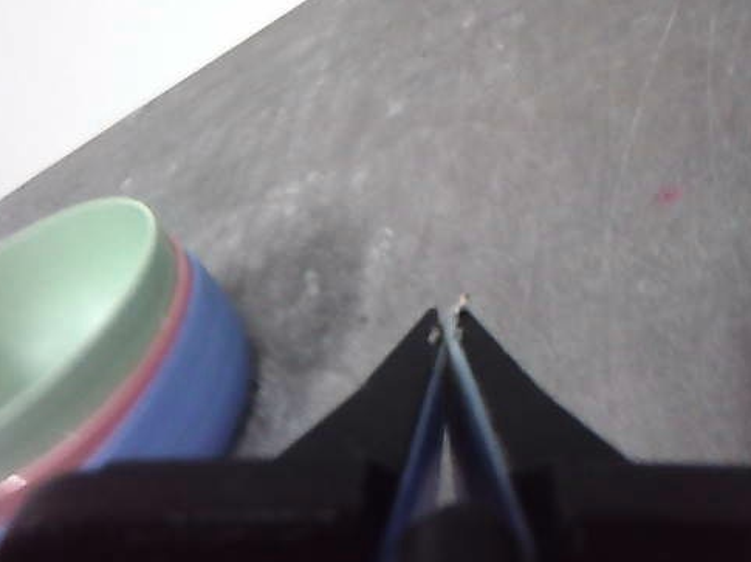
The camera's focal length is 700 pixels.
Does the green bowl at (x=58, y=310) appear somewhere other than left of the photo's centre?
no

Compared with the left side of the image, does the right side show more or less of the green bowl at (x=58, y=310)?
less

